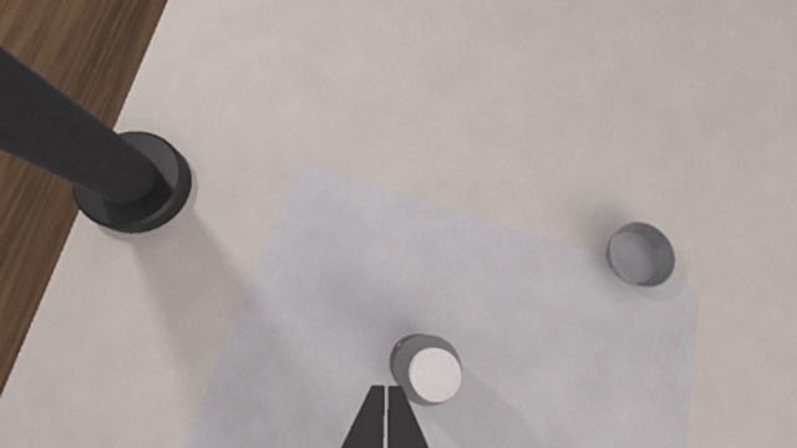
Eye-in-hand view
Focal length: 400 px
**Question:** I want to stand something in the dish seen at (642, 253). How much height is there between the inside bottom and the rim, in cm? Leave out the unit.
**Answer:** 1.5

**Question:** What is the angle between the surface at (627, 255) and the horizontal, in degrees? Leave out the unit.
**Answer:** 0

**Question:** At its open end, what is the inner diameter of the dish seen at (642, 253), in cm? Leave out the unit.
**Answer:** 5.8

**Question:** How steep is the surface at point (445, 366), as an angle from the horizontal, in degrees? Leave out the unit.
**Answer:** 0

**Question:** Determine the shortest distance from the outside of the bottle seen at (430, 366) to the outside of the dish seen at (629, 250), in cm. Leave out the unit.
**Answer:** 17.1

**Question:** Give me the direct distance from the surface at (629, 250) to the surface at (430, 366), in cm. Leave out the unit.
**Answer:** 24.8

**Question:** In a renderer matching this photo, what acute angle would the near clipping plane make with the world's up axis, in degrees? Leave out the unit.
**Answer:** 74

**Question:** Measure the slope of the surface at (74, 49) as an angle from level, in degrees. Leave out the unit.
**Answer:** 90

